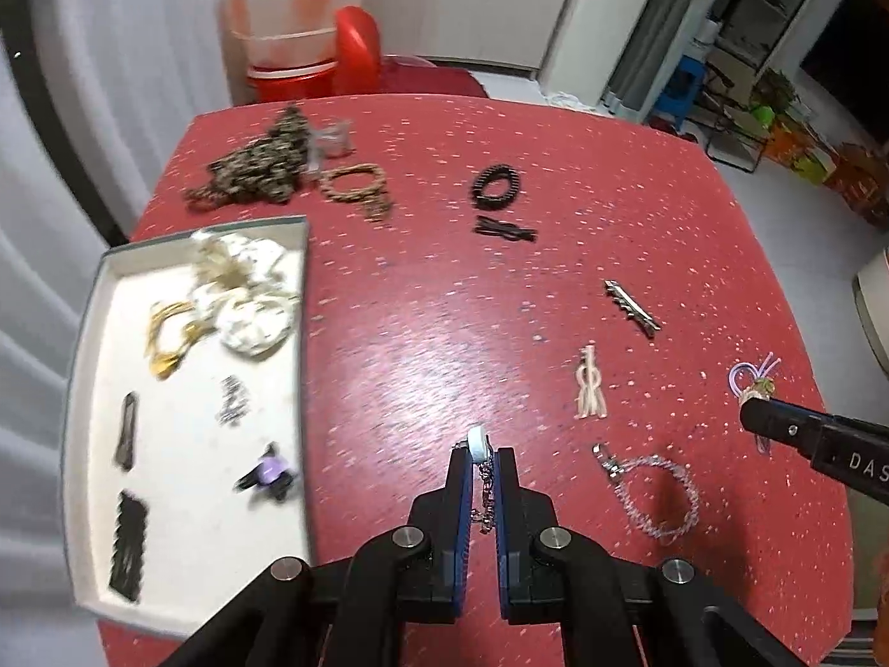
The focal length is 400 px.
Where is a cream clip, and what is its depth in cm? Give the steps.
Pixel: (590, 383)
Edges: (590, 344), (591, 416)
Apparent span = sqrt((591 - 590)^2 + (416 - 344)^2) = 72 px
Real span: about 5.5 cm
Depth = focal length * real span / apparent span = 400 * 5.5 / 72 = 30.6 cm
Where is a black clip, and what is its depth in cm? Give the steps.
Pixel: (505, 231)
Edges: (475, 223), (536, 239)
Apparent span = sqrt((536 - 475)^2 + (239 - 223)^2) = 63 px
Real span: about 5.5 cm
Depth = focal length * real span / apparent span = 400 * 5.5 / 63 = 34.9 cm
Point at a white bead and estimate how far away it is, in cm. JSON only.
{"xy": [477, 436], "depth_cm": 12.8}
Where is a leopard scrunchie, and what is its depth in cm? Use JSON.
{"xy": [256, 169], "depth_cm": 27.5}
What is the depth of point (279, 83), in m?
0.784
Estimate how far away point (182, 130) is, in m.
0.522
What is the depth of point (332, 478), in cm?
22.8
